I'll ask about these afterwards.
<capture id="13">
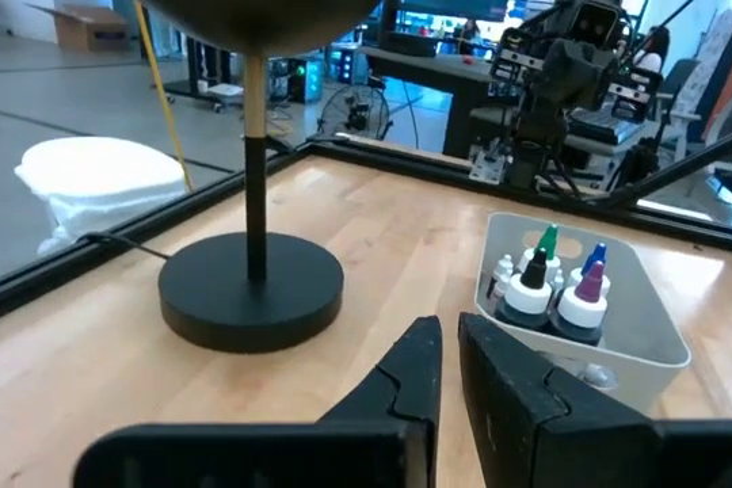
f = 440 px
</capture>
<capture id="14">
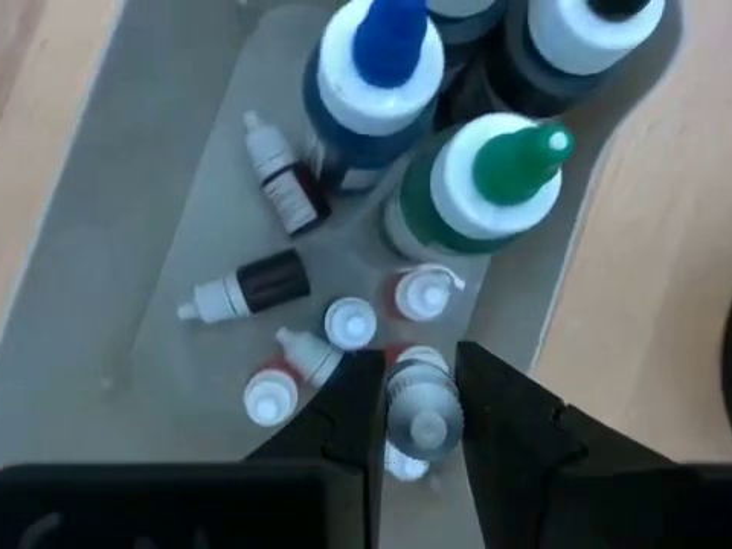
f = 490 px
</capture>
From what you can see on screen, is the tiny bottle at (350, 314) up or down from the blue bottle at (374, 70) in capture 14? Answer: Down.
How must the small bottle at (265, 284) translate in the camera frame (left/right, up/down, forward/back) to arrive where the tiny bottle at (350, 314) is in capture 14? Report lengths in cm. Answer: Right: 3.1 cm / down: 1.0 cm / back: 1.5 cm.
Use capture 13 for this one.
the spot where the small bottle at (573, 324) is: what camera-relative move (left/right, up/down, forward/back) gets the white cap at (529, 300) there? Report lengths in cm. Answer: Right: 2.9 cm / down: 1.6 cm / forward: 0.3 cm.
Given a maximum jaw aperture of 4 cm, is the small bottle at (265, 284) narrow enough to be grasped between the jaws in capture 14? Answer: Yes.
